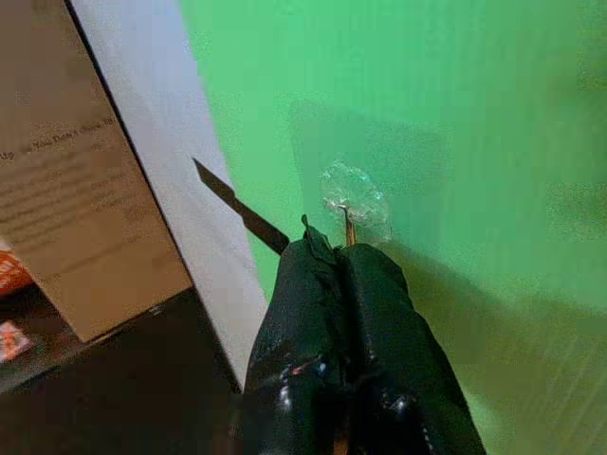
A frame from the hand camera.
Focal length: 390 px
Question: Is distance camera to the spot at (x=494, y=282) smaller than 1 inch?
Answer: No.

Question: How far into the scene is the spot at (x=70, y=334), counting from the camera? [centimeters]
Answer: 55.3 centimeters.

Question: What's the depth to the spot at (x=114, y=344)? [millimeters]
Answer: 551 millimeters.

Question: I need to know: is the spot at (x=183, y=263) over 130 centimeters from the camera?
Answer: No.

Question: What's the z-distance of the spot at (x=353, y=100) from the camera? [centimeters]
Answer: 9.1 centimeters.

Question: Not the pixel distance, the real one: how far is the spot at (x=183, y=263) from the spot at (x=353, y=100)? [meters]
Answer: 0.503 meters.

